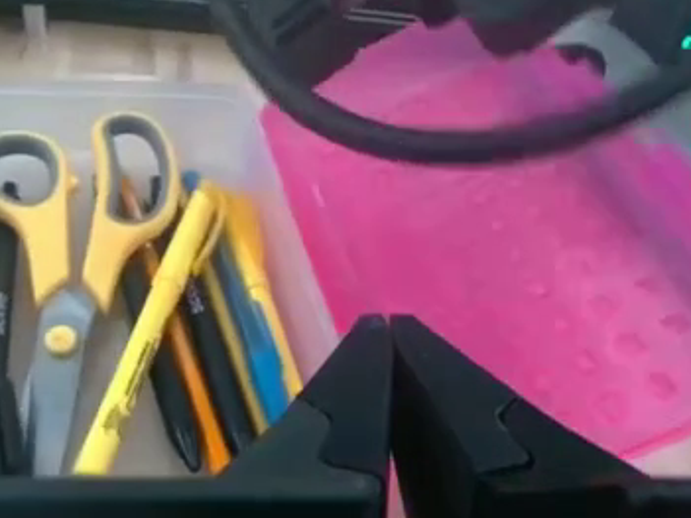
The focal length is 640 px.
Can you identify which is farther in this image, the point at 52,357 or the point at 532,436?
the point at 52,357

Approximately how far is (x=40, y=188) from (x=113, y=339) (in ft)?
0.24

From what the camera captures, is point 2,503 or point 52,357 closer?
point 2,503

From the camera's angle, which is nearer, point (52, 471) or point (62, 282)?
point (52, 471)

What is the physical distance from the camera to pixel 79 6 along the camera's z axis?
1.251 ft

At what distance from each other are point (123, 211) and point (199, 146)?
0.08 meters

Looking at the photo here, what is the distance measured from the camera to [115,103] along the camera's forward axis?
0.925ft

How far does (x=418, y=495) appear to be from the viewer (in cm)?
8.7

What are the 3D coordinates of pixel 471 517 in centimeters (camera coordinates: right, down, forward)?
(1.3, 2.6, 6.6)

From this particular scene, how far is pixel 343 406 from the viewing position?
72 millimetres

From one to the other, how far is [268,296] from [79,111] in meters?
0.12

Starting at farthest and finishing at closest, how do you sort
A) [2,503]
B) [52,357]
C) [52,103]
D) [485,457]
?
[52,103], [52,357], [485,457], [2,503]

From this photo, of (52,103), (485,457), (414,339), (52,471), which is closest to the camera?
(485,457)

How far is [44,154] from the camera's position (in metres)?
0.26

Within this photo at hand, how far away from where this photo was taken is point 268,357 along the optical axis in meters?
0.23

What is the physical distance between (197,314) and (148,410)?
0.04 m

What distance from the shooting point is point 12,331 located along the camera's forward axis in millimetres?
221

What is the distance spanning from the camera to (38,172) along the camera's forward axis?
0.842ft

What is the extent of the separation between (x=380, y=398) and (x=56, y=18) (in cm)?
39.2

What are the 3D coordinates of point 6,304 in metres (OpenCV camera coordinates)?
(-0.113, 0.015, 0.210)

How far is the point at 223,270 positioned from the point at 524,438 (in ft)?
0.65

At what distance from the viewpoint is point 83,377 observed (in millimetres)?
216

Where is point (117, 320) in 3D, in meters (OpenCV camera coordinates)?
(-0.085, 0.022, 0.236)
